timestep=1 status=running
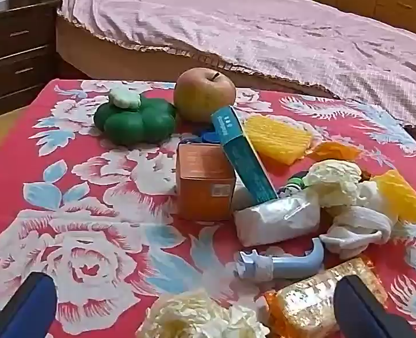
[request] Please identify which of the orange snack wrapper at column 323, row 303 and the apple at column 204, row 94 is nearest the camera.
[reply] The orange snack wrapper is the nearer one.
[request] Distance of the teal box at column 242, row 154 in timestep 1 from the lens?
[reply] 10.3 inches from the camera.
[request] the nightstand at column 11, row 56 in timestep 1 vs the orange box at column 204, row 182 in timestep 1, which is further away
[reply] The nightstand.
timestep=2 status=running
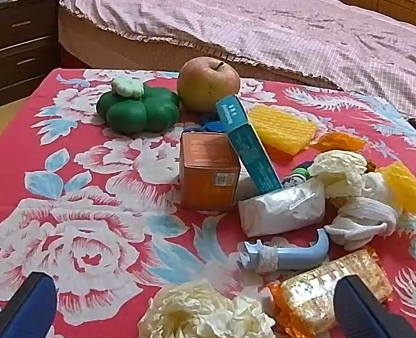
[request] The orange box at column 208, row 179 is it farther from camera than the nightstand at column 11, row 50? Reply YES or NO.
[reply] NO
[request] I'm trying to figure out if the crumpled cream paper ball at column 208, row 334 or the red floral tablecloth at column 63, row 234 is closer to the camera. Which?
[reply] The crumpled cream paper ball is nearer the lens.
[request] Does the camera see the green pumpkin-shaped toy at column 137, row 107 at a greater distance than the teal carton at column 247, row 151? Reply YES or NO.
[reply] YES
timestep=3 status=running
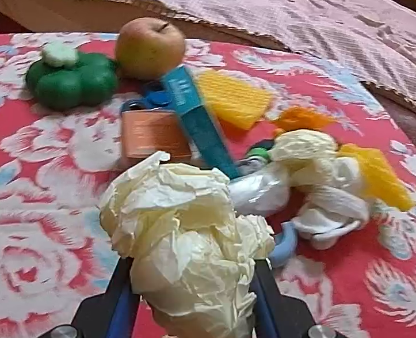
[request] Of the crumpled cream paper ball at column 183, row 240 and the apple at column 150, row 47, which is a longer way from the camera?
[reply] My answer is the apple.
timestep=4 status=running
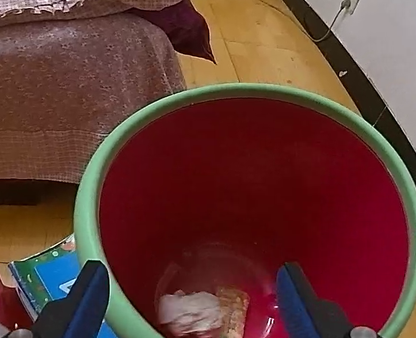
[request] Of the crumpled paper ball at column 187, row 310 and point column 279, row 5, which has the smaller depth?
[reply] The crumpled paper ball at column 187, row 310, by the look of it.
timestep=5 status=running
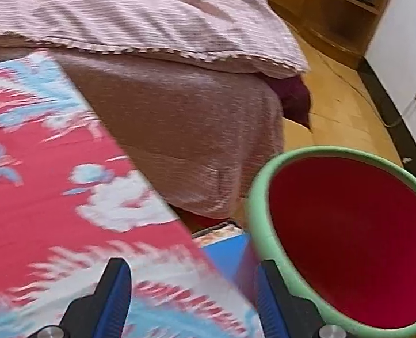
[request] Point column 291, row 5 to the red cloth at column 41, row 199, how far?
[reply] 106.9 inches
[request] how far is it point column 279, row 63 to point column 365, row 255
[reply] 15.0 inches or so.
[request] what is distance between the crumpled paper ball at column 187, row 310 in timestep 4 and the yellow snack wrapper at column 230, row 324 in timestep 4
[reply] Roughly 2.0 inches.
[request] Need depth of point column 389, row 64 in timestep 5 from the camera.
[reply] The camera is 70.1 inches from point column 389, row 64 in timestep 5.
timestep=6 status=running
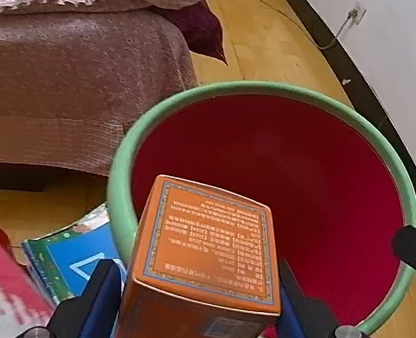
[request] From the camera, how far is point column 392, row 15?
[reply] 45.3 inches from the camera.
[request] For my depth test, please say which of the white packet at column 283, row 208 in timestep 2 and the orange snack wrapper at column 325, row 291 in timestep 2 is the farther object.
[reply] The white packet, by depth.
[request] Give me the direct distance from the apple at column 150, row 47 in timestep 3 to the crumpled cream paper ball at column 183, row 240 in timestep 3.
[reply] Roughly 10.6 inches in a straight line.
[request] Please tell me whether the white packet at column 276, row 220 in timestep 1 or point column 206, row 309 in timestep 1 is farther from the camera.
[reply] It would be the white packet at column 276, row 220 in timestep 1.
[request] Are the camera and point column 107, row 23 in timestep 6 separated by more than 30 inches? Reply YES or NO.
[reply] NO
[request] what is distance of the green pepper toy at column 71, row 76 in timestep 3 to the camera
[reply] Looks like 11.8 inches.
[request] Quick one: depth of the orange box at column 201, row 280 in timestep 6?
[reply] Its depth is about 3.7 inches.
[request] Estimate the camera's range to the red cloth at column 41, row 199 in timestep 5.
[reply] 9.5 inches.
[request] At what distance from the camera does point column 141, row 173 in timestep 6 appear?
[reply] Looks like 10.1 inches.
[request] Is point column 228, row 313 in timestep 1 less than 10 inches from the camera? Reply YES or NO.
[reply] YES
